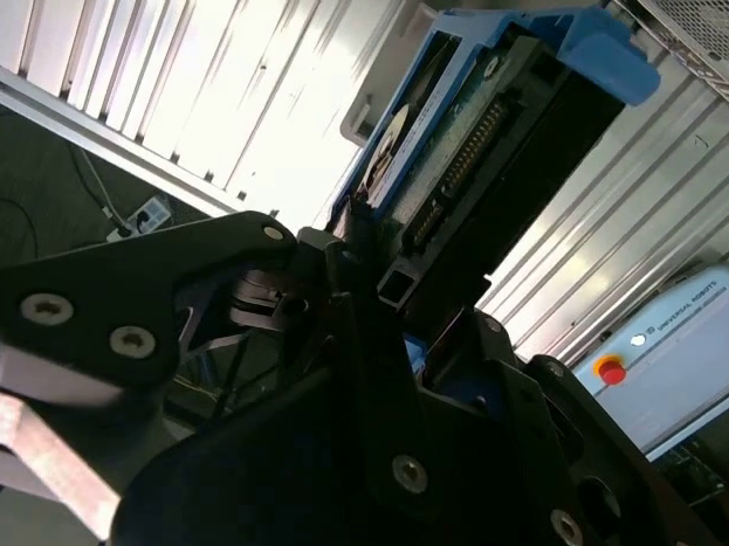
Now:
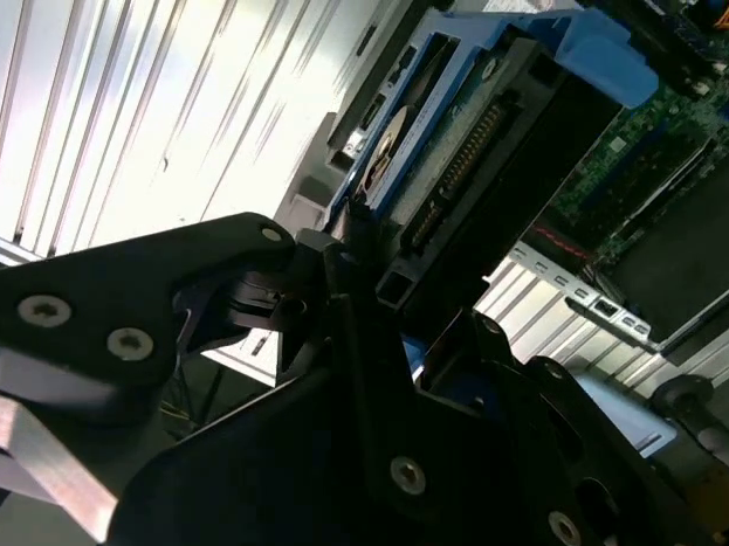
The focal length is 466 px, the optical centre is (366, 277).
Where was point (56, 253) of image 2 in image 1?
[110, 114]
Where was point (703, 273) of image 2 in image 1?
out of view
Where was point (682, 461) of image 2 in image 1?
[727, 437]
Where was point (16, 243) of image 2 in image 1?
[64, 100]
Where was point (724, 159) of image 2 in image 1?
out of view
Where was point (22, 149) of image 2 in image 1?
out of view
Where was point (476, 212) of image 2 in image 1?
moved
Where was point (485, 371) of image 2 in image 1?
on the gripper
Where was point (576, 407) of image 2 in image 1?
on the gripper
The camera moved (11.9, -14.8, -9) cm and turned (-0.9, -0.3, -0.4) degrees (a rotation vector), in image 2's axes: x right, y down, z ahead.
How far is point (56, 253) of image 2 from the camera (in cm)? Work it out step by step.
In image 1: (110, 114)
Lens distortion: small
With the camera's turn undone = (110, 114) rotated by (0.9, 0.3, 0.4) degrees = (113, 104)
Parallax in y = 104 - 253 = -149 px
Pixels from centre = 104 - 277 = -173 px
Depth = (focal length * move down - pixels from centre * move ahead) / parallax = (466 * (-14.8) - (-173) * (-9)) / (-149) = (-6896.8 - 1557) / (-149) = -8453.8 / (-149) = 56.7 cm
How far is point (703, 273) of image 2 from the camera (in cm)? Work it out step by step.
In image 1: out of view, so can't triangulate
Depth by eye: about 40.6 cm
